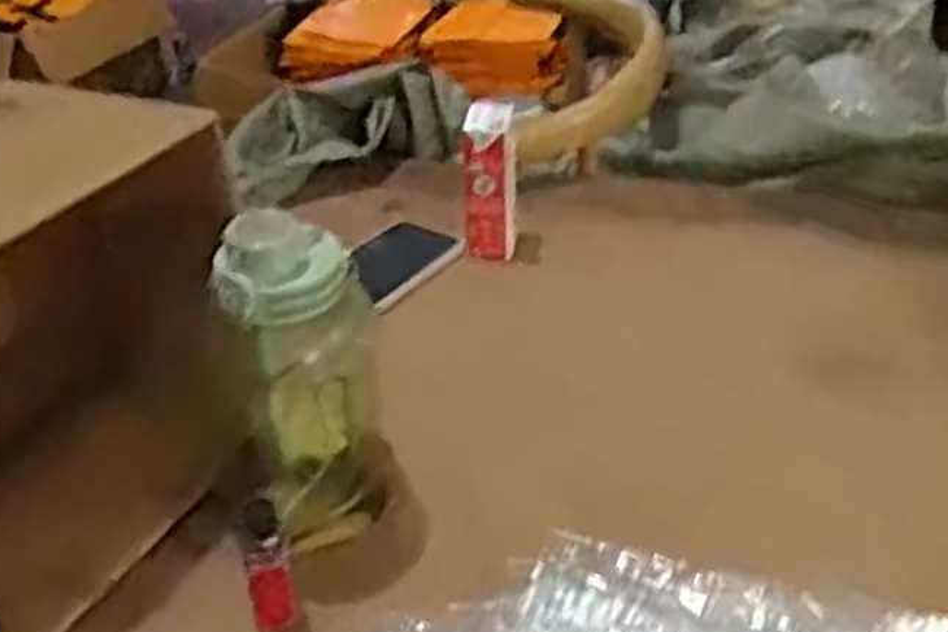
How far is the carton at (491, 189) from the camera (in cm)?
95.5
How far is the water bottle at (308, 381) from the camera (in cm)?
65.7
